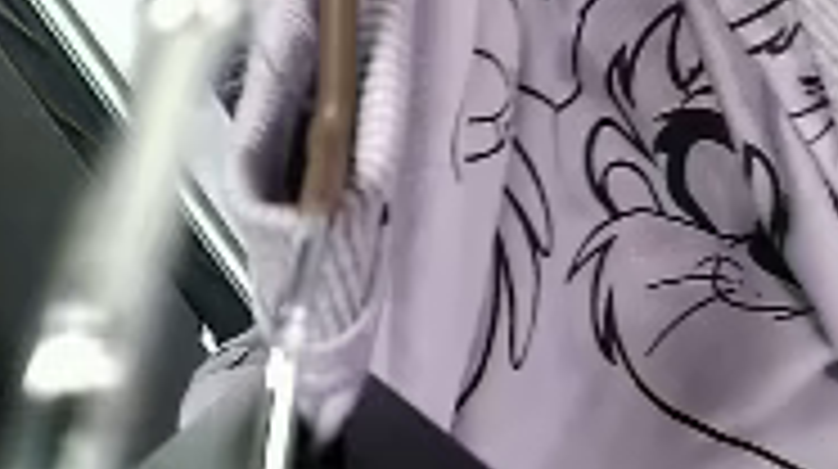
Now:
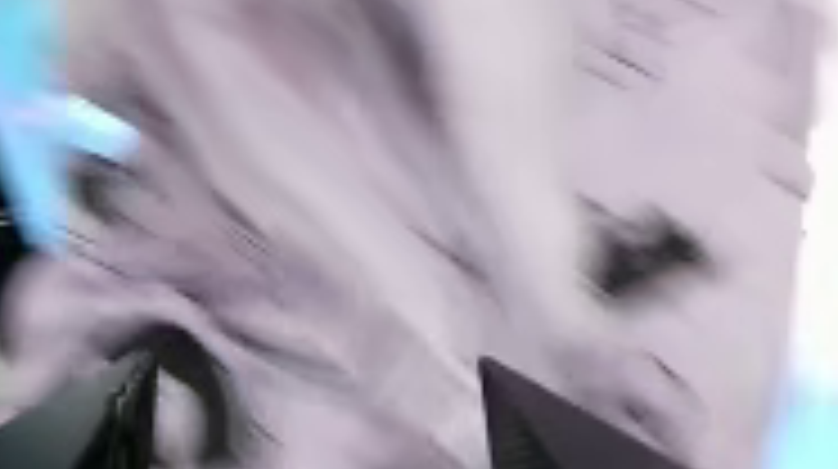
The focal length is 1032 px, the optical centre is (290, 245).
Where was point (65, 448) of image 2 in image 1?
on the gripper
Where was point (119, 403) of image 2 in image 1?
on the gripper
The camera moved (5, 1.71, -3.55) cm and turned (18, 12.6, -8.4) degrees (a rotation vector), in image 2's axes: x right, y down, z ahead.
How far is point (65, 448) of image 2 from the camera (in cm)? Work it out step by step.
Match in image 1: it moves with the camera, so can't triangulate
Estimated depth ≈ 15.2 cm
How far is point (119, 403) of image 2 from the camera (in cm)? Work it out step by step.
Match in image 1: it moves with the camera, so can't triangulate
Estimated depth ≈ 17.2 cm
